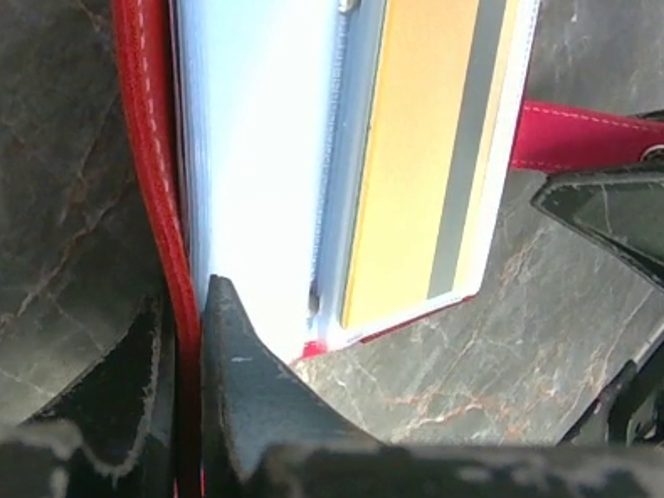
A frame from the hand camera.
How far from the camera would you say the surface at <483, 251> is?
Answer: about 220 millimetres
The surface at <427, 211> is how far from the camera?
Answer: about 191 millimetres
Estimate the camera's range to the surface at <399, 384>.
Answer: about 233 millimetres
Need the closer of the surface at <328, 105> and the surface at <469, 340> to the camera.
Answer: the surface at <328, 105>
